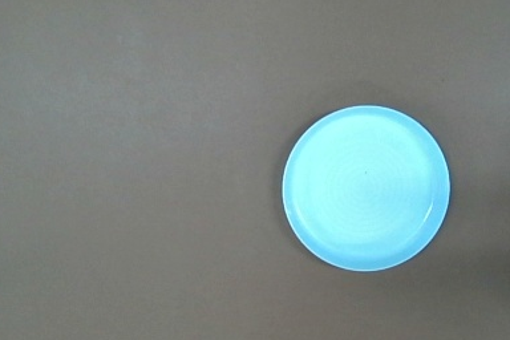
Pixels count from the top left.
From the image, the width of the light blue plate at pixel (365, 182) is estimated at 186 mm.
